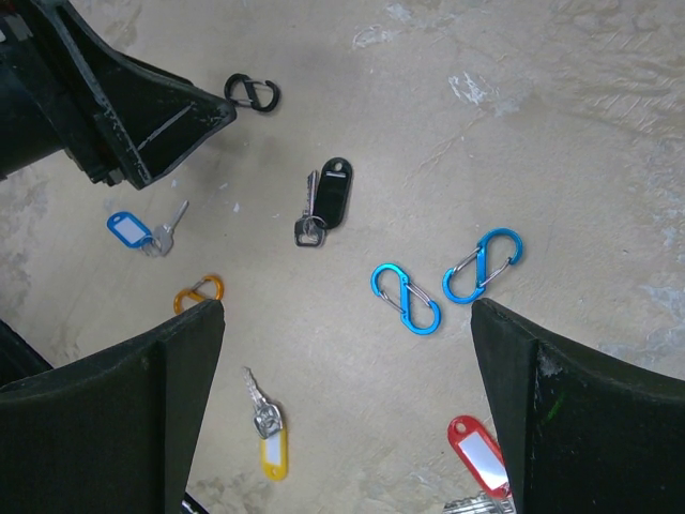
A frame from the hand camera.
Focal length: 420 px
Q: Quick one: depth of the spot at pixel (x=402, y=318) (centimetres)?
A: 26 centimetres.
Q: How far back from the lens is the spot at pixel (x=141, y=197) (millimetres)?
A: 365 millimetres.
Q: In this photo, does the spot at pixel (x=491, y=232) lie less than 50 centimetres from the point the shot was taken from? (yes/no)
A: Yes.
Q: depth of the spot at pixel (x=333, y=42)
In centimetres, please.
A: 28 centimetres.
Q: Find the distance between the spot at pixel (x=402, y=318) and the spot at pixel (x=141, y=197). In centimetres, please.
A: 26 centimetres.
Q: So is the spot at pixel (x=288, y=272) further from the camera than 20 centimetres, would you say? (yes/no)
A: Yes.
